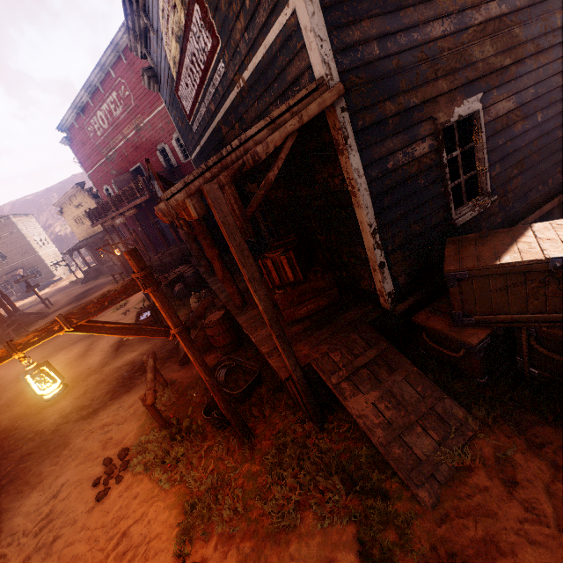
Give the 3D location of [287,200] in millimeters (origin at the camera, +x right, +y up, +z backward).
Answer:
(116, 1652, -5715)

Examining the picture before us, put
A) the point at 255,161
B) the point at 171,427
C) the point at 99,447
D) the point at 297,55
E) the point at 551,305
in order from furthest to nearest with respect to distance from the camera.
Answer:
1. the point at 99,447
2. the point at 171,427
3. the point at 297,55
4. the point at 551,305
5. the point at 255,161

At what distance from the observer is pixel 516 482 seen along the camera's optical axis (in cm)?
258

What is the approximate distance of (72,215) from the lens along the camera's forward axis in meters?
31.9

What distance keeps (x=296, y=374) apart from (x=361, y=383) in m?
0.86

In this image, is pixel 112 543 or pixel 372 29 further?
pixel 112 543

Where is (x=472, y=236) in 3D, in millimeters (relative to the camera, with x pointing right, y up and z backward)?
(2670, 632, -3928)

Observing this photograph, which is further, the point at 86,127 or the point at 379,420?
the point at 86,127

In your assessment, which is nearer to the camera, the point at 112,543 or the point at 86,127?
the point at 112,543

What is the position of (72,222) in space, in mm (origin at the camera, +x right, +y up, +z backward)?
(-24423, 6941, -32906)

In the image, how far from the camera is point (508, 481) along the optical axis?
2617 mm

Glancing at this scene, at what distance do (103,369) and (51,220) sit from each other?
8405 centimetres

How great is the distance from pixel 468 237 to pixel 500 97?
2.42 m

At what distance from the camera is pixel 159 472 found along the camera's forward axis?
4.50 m

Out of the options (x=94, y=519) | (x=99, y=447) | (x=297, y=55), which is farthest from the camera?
(x=99, y=447)

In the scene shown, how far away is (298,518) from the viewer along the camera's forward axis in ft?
10.5

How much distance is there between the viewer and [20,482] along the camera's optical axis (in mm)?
5715

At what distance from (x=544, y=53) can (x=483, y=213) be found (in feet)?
8.82

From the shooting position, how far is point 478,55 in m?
4.03

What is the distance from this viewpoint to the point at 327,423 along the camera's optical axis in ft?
13.7

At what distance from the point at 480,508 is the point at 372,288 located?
9.22 feet

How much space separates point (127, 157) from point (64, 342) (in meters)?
14.6

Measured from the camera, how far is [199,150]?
997 cm
